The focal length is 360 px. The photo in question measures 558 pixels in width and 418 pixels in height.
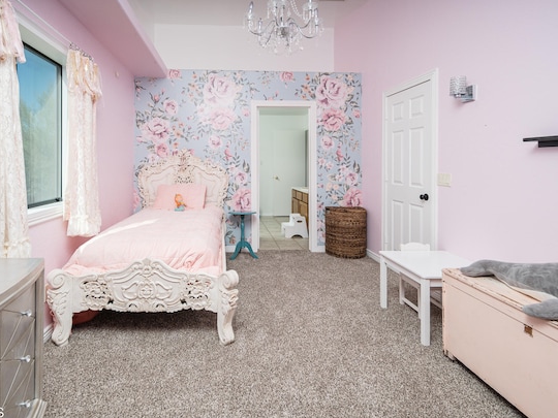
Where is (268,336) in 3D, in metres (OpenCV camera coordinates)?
(-0.07, 0.82, 2.27)

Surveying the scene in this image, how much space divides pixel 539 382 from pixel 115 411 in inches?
68.5

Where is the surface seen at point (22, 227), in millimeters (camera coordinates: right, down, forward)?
(-1364, 98, 1813)

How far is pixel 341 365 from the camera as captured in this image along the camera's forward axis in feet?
6.39

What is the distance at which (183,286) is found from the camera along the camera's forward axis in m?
2.16

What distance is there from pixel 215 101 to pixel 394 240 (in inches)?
110

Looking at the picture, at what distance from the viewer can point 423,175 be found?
333cm

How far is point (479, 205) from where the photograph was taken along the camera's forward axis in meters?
2.61

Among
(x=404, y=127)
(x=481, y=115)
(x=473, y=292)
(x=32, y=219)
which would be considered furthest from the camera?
(x=404, y=127)

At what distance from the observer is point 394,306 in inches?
112

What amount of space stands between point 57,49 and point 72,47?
0.19 meters

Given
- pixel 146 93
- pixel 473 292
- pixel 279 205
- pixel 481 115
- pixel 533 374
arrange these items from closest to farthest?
pixel 533 374
pixel 473 292
pixel 481 115
pixel 146 93
pixel 279 205

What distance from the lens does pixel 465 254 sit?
108 inches

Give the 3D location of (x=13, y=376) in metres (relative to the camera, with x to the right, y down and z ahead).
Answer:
(-0.83, 0.52, 1.06)

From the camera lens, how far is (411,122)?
138 inches

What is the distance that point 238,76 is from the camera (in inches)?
181

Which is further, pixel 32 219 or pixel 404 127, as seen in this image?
pixel 404 127

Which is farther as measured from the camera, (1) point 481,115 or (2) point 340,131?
(2) point 340,131

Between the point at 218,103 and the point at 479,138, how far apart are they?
3.10m

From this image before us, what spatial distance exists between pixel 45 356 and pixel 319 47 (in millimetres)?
4820

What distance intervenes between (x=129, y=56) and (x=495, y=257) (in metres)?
3.79

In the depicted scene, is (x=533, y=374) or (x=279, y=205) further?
(x=279, y=205)

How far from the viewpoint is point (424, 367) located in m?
1.94
